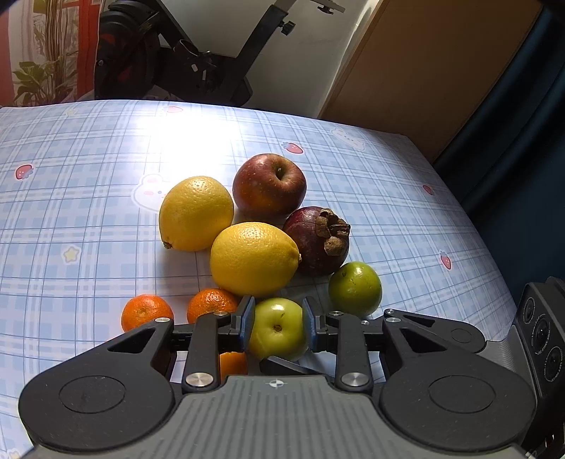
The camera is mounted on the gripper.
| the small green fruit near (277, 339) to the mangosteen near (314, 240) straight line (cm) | 8 |
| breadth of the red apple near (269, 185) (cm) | 6 |
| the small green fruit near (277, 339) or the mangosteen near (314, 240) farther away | mangosteen |
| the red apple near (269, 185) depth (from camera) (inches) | 8 |
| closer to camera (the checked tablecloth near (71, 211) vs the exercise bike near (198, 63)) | checked tablecloth |
